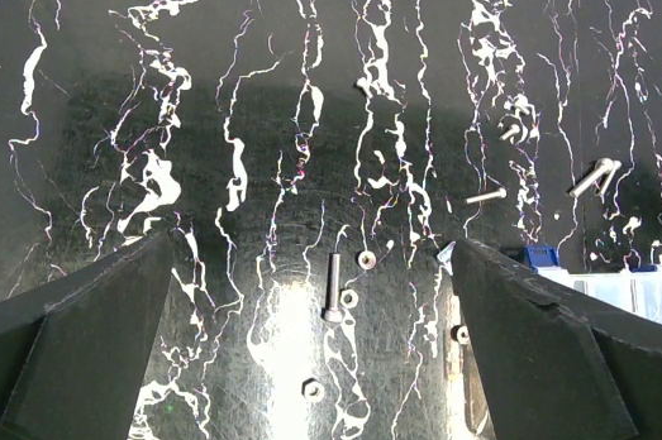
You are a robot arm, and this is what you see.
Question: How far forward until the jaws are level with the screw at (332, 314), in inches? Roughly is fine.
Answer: Around 3 in.

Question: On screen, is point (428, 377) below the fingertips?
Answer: Yes.

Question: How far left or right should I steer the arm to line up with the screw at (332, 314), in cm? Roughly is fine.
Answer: Right: 1 cm.

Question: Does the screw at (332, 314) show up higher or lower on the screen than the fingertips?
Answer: Lower.

